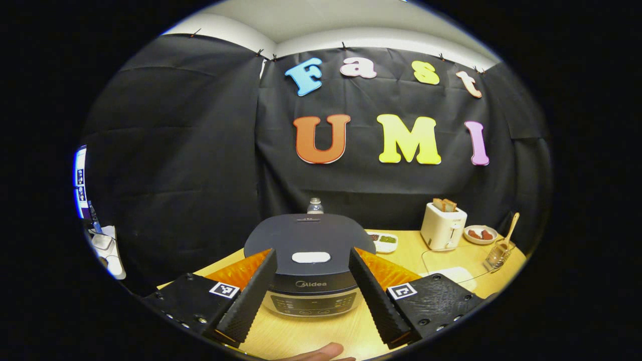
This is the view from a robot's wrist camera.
Looking at the closed rice cooker at (311,250) and the point at (210,239), the camera sits closer to the closed rice cooker at (311,250).
The camera sees the point at (213,274) at a depth of 80 millimeters.
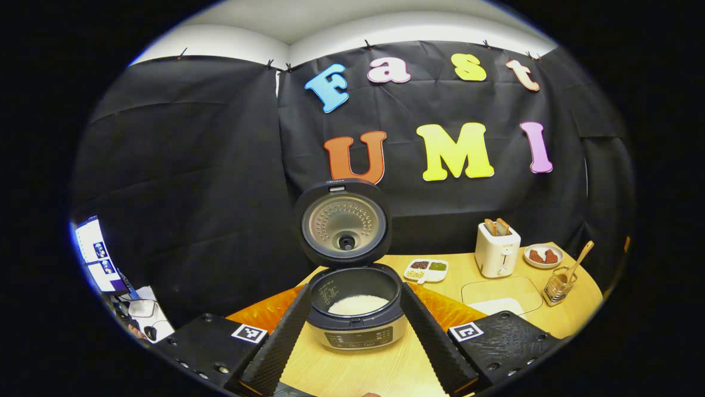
Looking at the point at (248,211) and the point at (418,331), the camera sits closer to the point at (418,331).
The camera sees the point at (242,256) at a depth of 761 millimeters.
